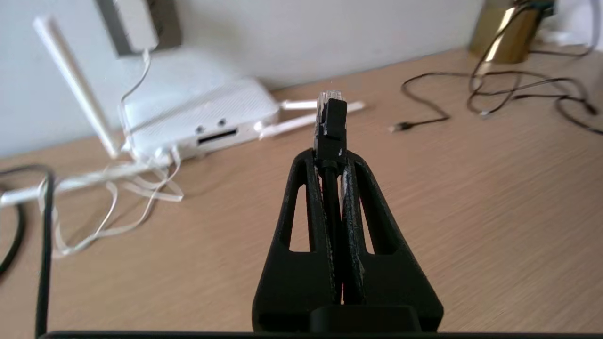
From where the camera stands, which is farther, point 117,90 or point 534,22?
point 534,22

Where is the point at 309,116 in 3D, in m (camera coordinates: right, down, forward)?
(0.010, -0.084, 0.445)

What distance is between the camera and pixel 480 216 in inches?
13.08

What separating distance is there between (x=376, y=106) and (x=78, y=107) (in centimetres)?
42.3

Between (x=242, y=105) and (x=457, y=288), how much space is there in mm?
340

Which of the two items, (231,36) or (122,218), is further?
(231,36)

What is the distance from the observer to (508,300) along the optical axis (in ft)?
0.88

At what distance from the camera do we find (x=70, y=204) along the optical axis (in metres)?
0.34

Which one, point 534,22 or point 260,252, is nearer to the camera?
point 260,252

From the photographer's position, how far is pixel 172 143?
374 millimetres

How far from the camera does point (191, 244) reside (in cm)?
31.0

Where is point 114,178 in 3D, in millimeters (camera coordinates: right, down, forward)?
(-226, 5, 365)

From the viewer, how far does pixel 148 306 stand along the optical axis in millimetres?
262

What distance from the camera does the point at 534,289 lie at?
0.900 ft

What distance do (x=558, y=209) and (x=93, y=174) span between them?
537mm

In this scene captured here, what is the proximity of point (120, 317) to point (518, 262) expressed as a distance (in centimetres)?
36.6

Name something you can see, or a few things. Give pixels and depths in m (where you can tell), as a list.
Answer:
- router (198, 112): 0.415 m
- bench (471, 189): 0.362 m
- ethernet cable (331, 189)

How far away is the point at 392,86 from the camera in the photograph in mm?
533
